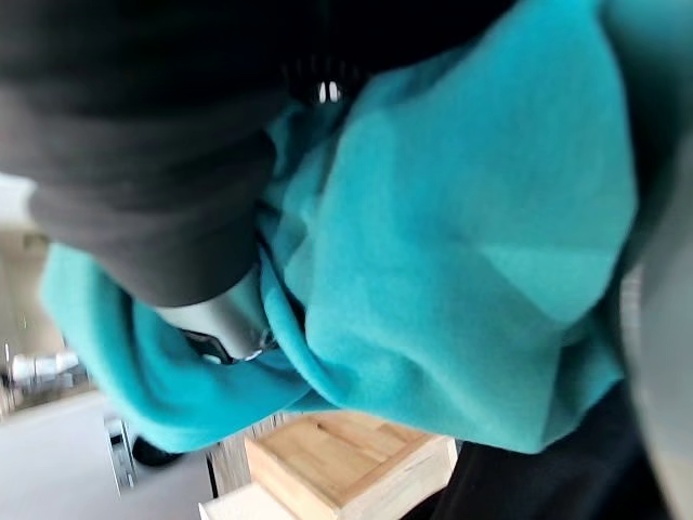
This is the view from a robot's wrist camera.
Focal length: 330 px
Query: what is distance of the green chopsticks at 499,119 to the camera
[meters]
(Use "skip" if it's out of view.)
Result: skip
